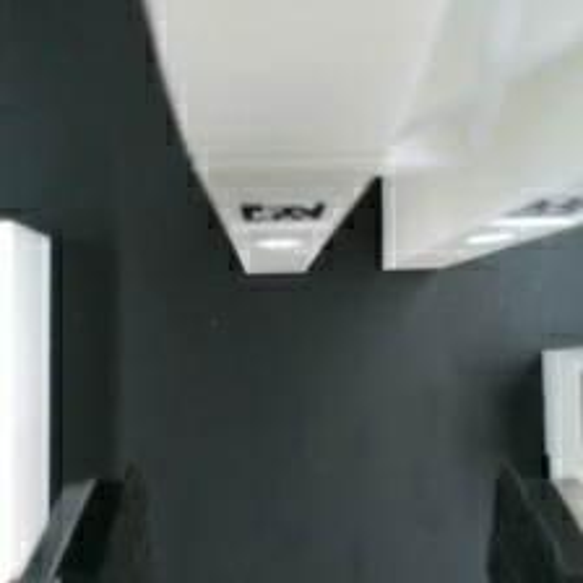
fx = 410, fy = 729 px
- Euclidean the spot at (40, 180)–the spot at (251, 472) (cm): 13.1
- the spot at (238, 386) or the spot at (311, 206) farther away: spot at (238, 386)
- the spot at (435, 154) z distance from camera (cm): 11.0
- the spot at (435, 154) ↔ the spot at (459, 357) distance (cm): 12.0
